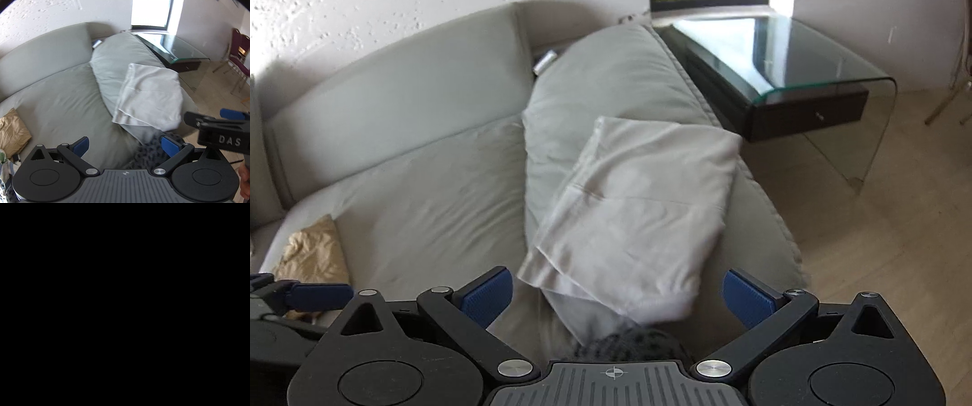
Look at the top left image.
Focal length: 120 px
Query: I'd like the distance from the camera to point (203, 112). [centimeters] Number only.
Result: 86.9
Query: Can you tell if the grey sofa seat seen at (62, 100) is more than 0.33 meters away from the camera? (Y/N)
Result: Y
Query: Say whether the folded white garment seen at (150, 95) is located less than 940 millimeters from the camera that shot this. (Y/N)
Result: Y
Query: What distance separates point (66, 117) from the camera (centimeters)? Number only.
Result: 39.0
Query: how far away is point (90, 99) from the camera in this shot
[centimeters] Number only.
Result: 45.1
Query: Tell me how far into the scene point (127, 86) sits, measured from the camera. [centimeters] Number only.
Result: 42.7
